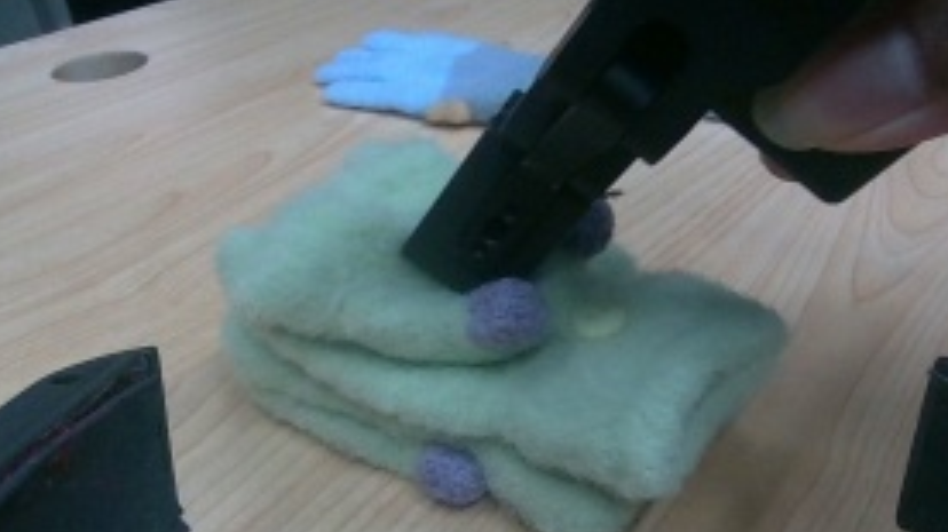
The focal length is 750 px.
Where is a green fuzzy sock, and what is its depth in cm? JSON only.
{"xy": [565, 417], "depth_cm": 13.9}
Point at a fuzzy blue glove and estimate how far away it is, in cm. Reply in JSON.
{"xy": [437, 77], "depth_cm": 33.4}
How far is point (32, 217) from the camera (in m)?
0.270
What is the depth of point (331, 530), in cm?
15.8
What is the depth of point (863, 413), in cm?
18.1
